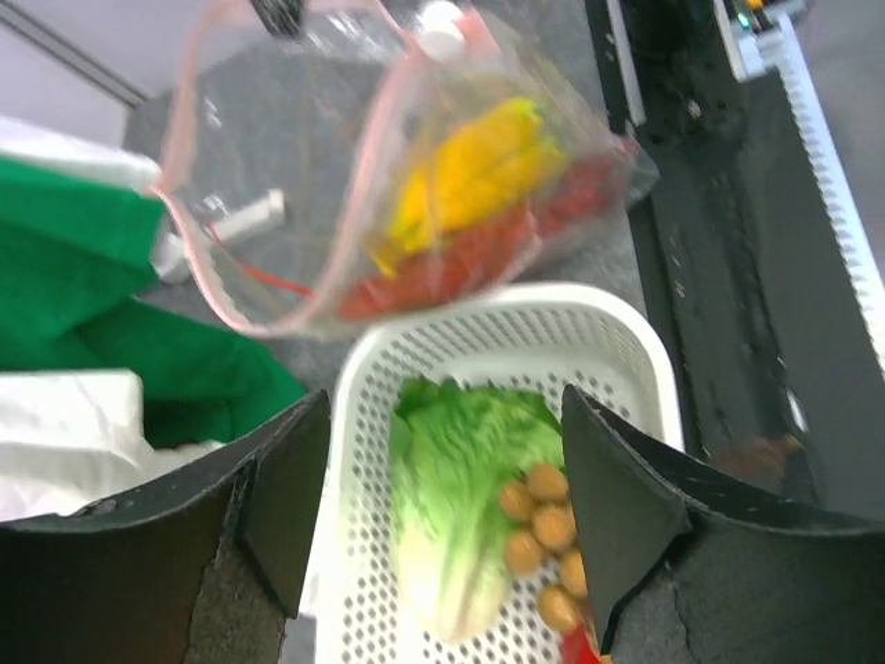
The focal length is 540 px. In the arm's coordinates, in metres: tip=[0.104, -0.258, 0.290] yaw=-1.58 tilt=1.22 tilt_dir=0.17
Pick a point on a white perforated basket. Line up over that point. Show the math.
White perforated basket: at (542, 338)
Spot straight below the gripper: (622, 463)
Error right in the picture ≈ -0.046 m
Error up in the picture ≈ 0.093 m
Picture right, in the arm's axes = (cos(yaw), sin(yaw)) = (cos(-1.58), sin(-1.58)) = (-0.009, -1.000)
Picture up, in the arm's axes = (-sin(yaw), cos(yaw)) = (1.000, -0.009)
Move = error right × picture right + error up × picture up = -0.046 × (-0.009, -1.000) + 0.093 × (1.000, -0.009) = (0.093, 0.045) m
Goal = tip + move = (0.104, -0.258) + (0.093, 0.045) = (0.197, -0.213) m
Length of the move = √(0.093² + 0.045²) = 0.103 m
Lined up already (within 0.02 m)? 0.103 ≥ 0.02, so no
